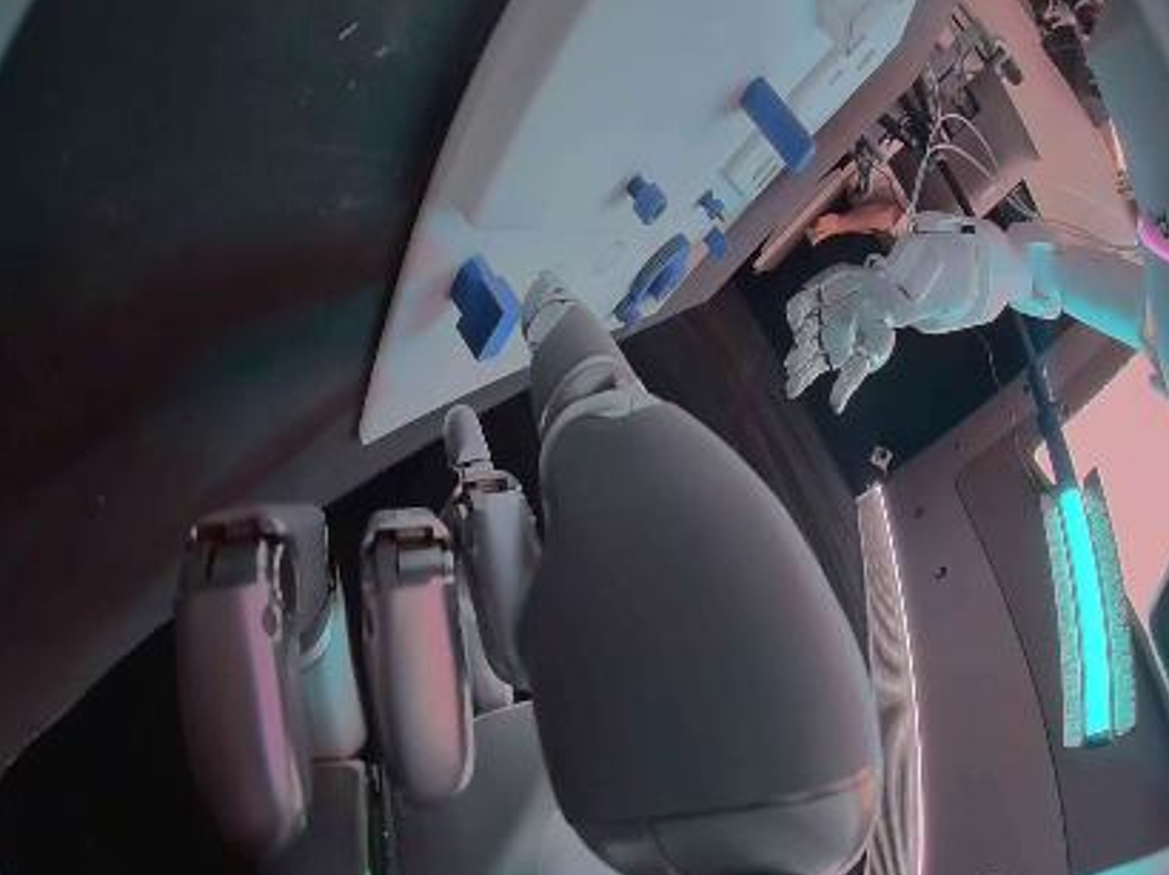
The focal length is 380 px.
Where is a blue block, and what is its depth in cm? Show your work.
Pixel: (486, 300)
Edges: (455, 280), (507, 337)
Span in pixels = √((507 - 455)² + (337 - 280)²) = 77 px
True span ≈ 2.8 cm
Distance = focal length × true span / span in pixels = 380 × 2.8 / 77 = 13.8 cm
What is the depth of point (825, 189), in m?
1.296
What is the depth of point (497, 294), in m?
0.126
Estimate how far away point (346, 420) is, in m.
0.155
